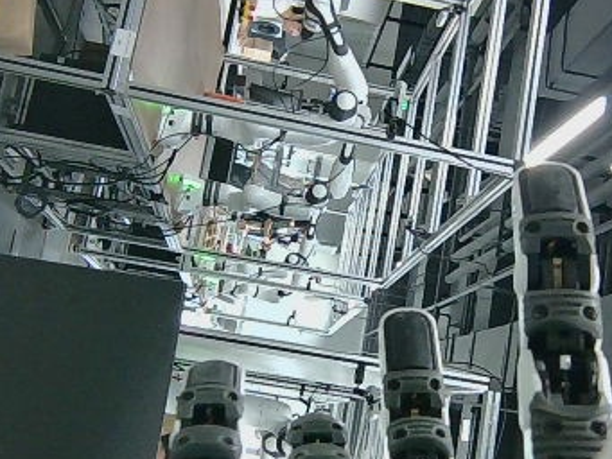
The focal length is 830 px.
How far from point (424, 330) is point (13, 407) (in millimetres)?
520

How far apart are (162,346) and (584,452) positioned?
21.37 inches

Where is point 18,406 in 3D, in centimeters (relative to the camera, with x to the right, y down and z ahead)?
(-22.4, 13.9, 66.1)

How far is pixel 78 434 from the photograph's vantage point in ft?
2.16

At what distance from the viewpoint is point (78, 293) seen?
675 millimetres

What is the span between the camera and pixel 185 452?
0.20 m

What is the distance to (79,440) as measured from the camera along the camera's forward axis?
658 mm

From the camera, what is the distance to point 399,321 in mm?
232

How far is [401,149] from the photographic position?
7.687 ft

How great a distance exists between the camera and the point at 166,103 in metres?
2.31

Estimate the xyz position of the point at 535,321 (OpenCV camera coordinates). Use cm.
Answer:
(5.0, 2.0, 17.8)

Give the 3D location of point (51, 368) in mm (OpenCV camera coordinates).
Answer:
(-200, 110, 666)

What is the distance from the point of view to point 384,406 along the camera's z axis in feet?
0.72

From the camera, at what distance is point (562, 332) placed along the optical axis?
0.17 m
